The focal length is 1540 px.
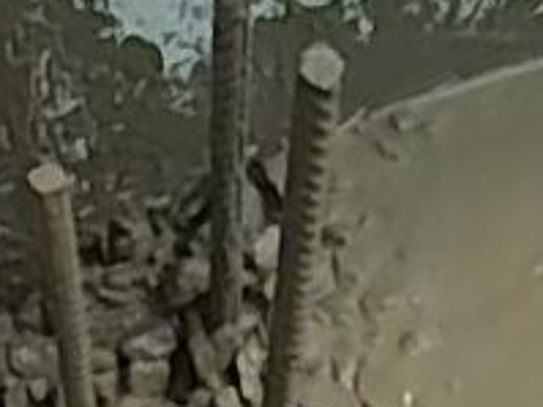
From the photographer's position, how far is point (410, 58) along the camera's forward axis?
0.717 m

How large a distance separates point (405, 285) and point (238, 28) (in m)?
0.205

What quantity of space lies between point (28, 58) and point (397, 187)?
18.9cm

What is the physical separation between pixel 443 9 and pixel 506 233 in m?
0.104

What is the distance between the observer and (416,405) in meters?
0.642

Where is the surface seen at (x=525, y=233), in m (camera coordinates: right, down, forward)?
(0.114, 0.013, 0.693)

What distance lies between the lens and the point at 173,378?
681 mm

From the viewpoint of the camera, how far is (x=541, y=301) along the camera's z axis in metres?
0.669

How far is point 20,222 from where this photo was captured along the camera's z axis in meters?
0.692

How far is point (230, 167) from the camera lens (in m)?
0.575

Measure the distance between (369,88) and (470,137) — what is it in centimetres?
5.5

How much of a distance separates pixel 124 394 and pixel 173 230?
0.084m

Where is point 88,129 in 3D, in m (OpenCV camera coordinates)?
(-0.078, -0.031, 0.654)

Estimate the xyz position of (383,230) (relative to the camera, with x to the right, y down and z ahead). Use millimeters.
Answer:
(50, 12, 691)

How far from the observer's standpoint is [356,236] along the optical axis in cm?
69.0

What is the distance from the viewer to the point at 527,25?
28.52 inches

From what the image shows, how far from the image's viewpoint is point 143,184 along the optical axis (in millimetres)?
701
